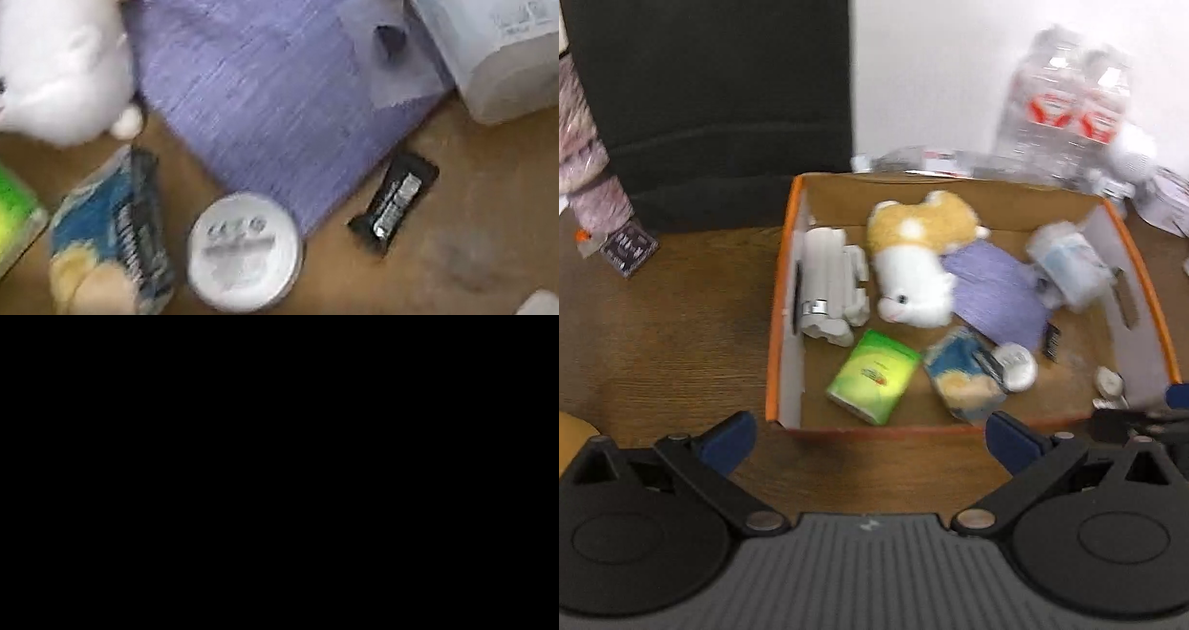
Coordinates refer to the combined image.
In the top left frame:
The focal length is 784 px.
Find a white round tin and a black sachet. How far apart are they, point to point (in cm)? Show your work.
White round tin: at (242, 253), depth ≈ 26.1 cm
Black sachet: at (390, 203), depth ≈ 26.6 cm
Difference across the image ≈ 5.3 cm
Depth difference = 26.6 − 26.1 = 0.5 cm
Distance = √(difference across the image² + depth difference²) = √(5.3² + 0.5²) = 5.3 cm
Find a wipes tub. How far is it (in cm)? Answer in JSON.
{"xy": [506, 8], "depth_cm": 23.7}
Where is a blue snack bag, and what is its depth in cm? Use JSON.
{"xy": [112, 258], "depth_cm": 25.4}
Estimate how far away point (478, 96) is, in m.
0.25
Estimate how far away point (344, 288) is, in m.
0.27
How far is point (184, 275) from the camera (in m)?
0.28
